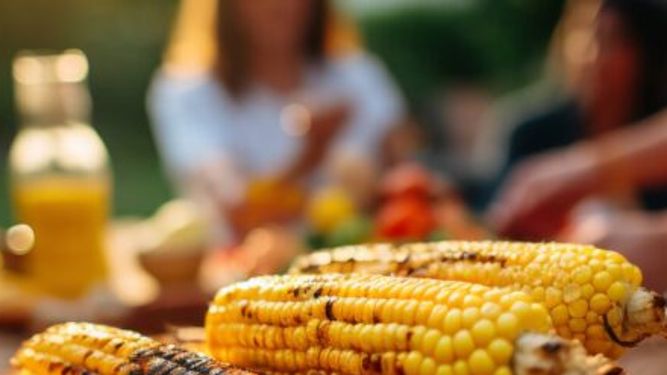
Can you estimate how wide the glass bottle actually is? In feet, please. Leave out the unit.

0.4

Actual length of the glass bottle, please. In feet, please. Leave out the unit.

0.9

